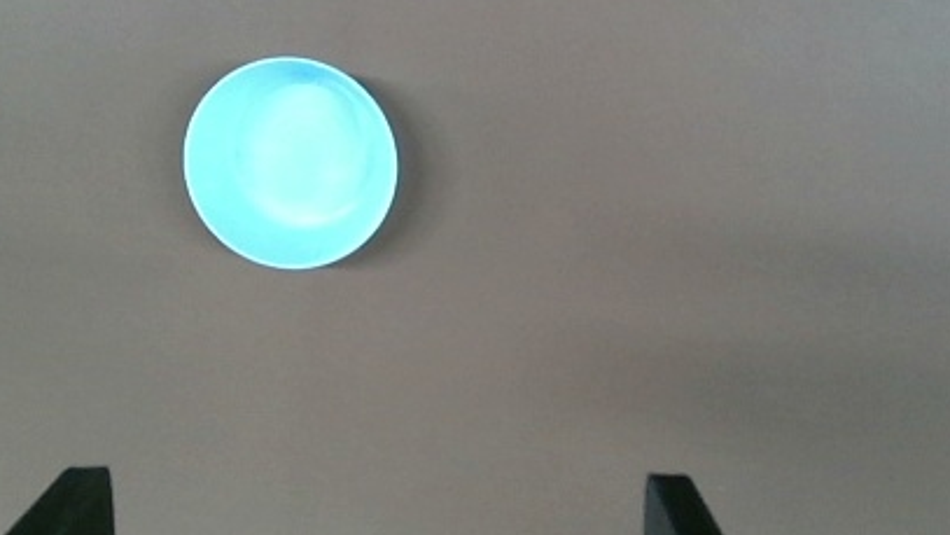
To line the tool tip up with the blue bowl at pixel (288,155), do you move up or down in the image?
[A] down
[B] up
B
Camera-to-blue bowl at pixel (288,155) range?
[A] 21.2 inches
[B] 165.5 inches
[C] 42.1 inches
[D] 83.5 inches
A
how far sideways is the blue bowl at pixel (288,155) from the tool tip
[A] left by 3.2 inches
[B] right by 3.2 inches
A
